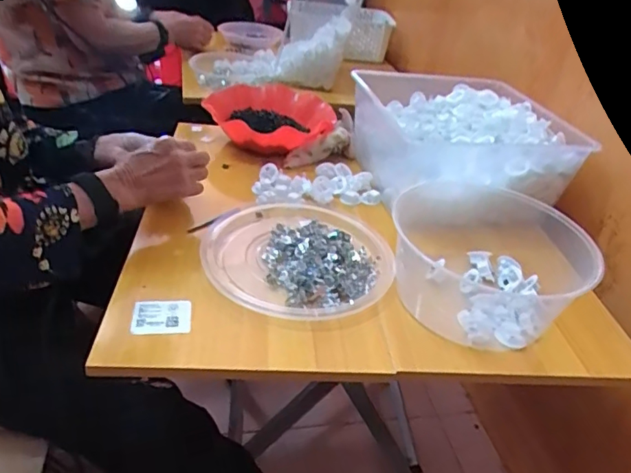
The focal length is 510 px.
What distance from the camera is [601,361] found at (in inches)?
22.33

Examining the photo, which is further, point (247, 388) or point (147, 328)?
point (247, 388)

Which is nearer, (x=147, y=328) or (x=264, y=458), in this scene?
(x=147, y=328)

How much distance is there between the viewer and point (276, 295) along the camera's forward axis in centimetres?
60.0

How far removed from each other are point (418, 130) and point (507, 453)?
2.180 feet

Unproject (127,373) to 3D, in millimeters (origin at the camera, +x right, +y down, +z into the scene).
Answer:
(-179, 130, 489)

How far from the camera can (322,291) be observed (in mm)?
597

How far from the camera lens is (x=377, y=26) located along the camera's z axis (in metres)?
1.584

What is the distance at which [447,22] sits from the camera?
138.5 centimetres

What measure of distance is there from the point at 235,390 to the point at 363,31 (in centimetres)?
111.7

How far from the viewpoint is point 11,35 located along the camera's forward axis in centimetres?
94.8

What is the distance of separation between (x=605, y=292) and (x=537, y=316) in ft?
0.749

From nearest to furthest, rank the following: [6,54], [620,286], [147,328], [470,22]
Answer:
[147,328] < [620,286] < [6,54] < [470,22]

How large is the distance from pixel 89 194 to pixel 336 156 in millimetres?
499

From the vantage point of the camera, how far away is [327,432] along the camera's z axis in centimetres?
116.6

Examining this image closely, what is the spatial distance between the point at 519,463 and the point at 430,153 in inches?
24.71

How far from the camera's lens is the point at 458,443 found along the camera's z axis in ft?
3.728

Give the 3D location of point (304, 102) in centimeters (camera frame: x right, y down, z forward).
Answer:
(-2.2, -27.9, 107.0)

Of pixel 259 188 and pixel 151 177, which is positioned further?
pixel 259 188

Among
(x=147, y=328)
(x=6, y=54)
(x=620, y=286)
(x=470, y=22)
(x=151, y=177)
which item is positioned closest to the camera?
(x=147, y=328)

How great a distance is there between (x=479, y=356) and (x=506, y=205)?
0.954ft

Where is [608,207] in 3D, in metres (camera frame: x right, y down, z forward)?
(0.421, -0.042, 0.739)

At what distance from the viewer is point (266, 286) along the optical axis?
612mm
